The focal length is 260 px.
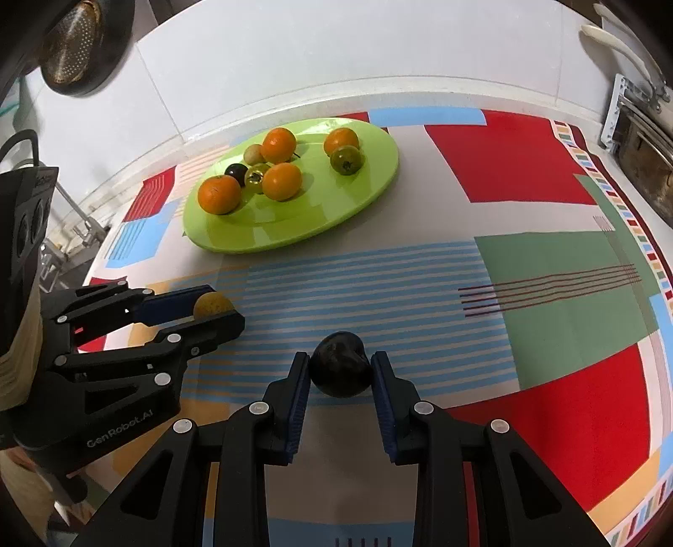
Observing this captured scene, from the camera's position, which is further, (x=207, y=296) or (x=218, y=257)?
(x=218, y=257)

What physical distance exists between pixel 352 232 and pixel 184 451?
167mm

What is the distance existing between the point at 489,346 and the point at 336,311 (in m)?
0.093

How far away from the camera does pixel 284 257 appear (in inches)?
7.27

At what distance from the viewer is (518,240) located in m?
0.158

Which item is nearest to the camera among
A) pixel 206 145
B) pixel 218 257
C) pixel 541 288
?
pixel 541 288

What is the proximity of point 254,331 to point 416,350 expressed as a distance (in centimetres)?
9.9

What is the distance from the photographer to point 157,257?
0.221m

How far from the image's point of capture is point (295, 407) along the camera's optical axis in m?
0.079

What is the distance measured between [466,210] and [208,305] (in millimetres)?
194

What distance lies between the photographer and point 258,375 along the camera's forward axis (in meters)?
0.141

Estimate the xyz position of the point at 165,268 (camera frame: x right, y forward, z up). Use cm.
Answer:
(-17.0, 20.9, 2.0)

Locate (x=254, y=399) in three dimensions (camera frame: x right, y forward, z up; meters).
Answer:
(-0.050, 0.134, -0.063)

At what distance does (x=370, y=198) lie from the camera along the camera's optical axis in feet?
0.567

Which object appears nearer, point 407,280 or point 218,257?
point 407,280

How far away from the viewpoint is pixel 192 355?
0.110 meters

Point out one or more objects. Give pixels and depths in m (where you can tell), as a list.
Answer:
- strainer (76, 46)
- green plate (295, 227): 0.176 m
- dark purple fruit (340, 370): 0.104 m
- yellow-brown fruit (213, 305): 0.136 m

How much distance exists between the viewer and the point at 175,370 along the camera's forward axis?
0.292ft
